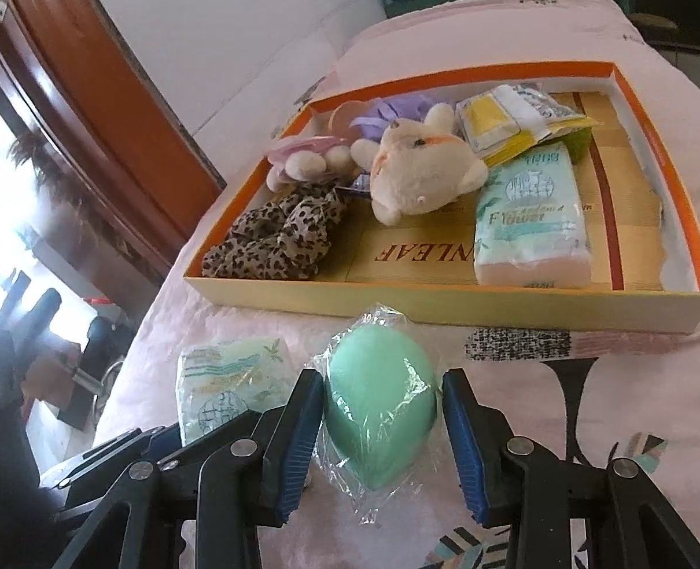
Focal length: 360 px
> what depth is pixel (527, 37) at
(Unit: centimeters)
34.7 centimeters
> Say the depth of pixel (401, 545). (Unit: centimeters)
11.3 centimeters
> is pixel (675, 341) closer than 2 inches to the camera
nope
